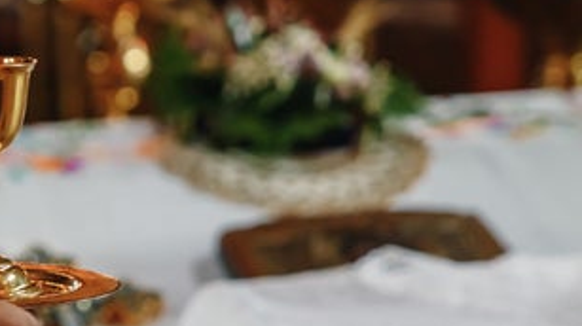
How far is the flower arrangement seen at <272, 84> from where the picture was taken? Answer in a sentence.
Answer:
Seen from the camera, the flower arrangement seen at <272, 84> lies at a depth of 341 cm.
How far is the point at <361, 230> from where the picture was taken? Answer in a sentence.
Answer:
Seen from the camera, the point at <361, 230> lies at a depth of 317 cm.
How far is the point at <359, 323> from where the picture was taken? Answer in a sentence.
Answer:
Seen from the camera, the point at <359, 323> lies at a depth of 247 cm.
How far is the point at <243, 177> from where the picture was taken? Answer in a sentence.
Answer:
Seen from the camera, the point at <243, 177> lies at a depth of 341 cm.
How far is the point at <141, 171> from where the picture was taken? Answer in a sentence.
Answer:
Seen from the camera, the point at <141, 171> lies at a depth of 350 cm.
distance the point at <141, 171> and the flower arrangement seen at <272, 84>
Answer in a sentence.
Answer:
The point at <141, 171> and the flower arrangement seen at <272, 84> sit about 21 cm from each other.
